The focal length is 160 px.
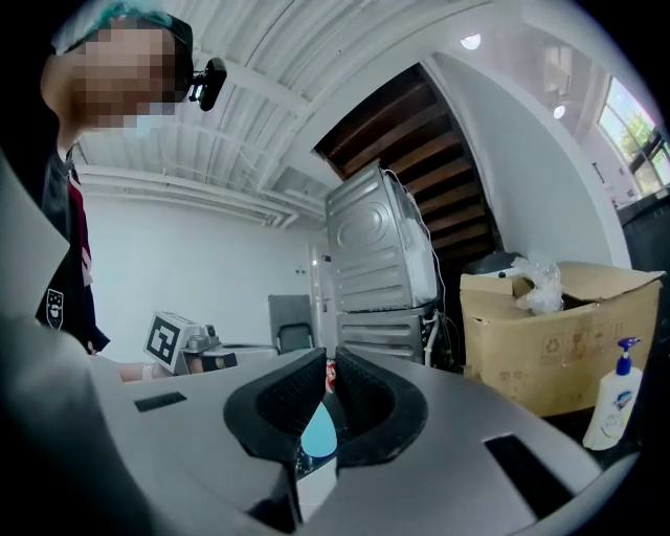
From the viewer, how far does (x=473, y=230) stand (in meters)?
1.570

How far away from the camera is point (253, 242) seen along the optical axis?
85.44 inches

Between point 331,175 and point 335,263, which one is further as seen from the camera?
point 331,175

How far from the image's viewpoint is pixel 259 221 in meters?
2.216

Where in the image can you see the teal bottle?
(319, 426)

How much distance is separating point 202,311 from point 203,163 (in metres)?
1.779

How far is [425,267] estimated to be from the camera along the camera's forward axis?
723mm

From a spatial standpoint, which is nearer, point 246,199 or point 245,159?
point 245,159

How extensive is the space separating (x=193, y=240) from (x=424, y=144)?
2.828 metres

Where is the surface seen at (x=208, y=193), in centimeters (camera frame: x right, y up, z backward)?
(-153.1, 89.5, -151.6)

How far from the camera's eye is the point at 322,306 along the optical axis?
2.656 meters

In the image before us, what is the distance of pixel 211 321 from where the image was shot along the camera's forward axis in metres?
1.527

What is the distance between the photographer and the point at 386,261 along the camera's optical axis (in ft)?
2.499

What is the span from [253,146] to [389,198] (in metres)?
1.636

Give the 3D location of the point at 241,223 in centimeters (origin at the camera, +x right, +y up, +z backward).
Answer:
(-138.5, 64.0, -209.5)

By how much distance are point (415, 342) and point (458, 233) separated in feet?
5.916

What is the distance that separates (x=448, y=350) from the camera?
762 millimetres

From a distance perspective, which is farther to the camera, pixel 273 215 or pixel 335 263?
pixel 273 215
